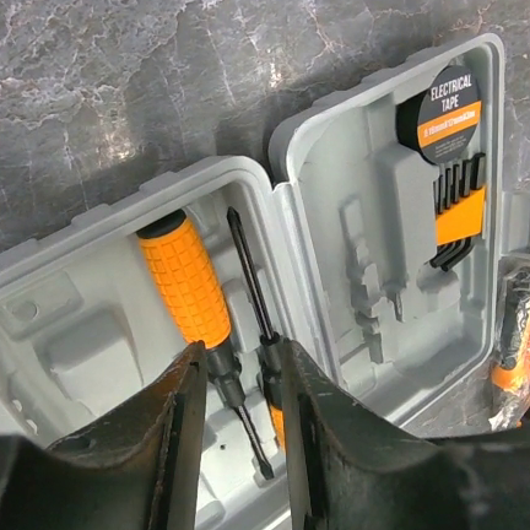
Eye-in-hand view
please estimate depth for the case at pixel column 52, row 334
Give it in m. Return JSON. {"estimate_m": 0.179}
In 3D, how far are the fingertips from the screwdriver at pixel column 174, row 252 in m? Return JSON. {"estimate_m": 0.044}
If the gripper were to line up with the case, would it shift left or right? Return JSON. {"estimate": "left"}
